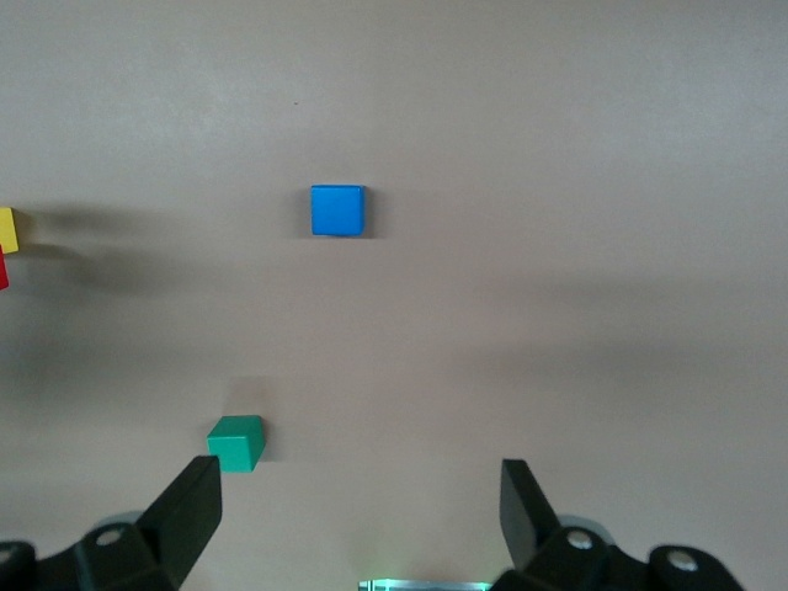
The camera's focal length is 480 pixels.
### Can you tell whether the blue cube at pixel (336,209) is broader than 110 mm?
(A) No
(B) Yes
A

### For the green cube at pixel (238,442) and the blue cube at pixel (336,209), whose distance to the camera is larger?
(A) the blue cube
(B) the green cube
B

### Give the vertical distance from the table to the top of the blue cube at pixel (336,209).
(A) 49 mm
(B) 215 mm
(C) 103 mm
A

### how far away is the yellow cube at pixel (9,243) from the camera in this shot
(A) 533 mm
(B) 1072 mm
A

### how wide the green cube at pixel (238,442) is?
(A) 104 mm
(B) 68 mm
B

